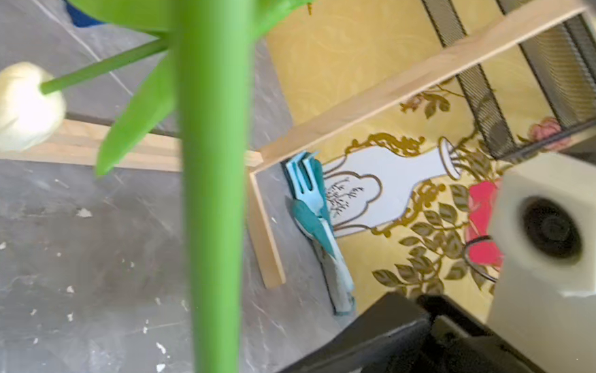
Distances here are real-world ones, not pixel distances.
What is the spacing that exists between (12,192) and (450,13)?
2.299 ft

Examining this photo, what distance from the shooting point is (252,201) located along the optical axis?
0.539m

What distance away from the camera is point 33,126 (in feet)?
0.706

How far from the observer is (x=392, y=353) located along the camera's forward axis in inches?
8.17

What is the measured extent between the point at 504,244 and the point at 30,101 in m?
0.215

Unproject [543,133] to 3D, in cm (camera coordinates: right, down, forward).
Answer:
(32.9, -7.1, 72.2)

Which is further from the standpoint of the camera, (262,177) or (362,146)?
(362,146)

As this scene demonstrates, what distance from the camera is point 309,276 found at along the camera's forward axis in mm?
643

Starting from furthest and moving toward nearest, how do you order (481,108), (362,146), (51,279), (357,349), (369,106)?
(362,146), (481,108), (369,106), (51,279), (357,349)

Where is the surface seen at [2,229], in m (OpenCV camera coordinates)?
(-0.190, 0.026, 0.261)

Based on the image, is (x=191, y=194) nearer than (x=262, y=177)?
Yes

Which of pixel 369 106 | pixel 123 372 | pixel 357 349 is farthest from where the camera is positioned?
pixel 369 106

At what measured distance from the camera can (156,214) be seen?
401 mm

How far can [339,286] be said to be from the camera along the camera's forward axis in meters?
0.680

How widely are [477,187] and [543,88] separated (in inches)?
6.03

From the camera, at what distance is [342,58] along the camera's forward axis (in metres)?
0.848

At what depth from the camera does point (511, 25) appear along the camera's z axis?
43.7 cm

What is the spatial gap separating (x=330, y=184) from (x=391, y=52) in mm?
234

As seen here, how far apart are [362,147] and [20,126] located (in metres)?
0.671

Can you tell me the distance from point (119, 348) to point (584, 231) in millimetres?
283

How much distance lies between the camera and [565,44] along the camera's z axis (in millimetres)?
693

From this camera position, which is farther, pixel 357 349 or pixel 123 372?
pixel 123 372

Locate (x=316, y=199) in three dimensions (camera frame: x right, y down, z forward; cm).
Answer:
(2.0, 1.8, 71.8)
